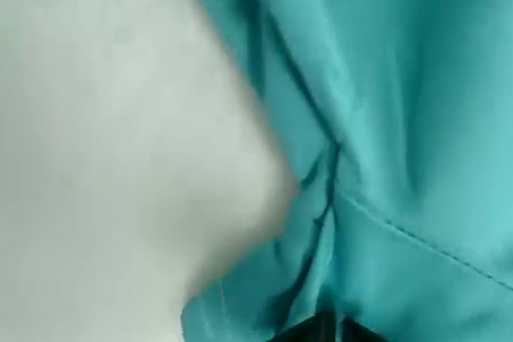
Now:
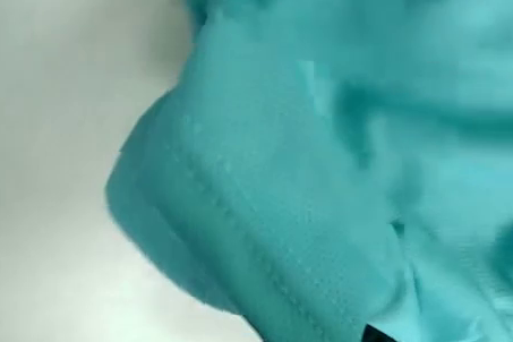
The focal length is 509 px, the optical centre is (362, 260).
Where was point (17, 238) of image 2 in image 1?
out of view
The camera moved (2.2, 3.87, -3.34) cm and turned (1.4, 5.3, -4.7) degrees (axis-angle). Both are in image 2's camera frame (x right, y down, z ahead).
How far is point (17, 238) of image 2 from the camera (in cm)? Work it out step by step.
Match in image 1: out of view, so can't triangulate
Estimated depth ≈ 15.6 cm
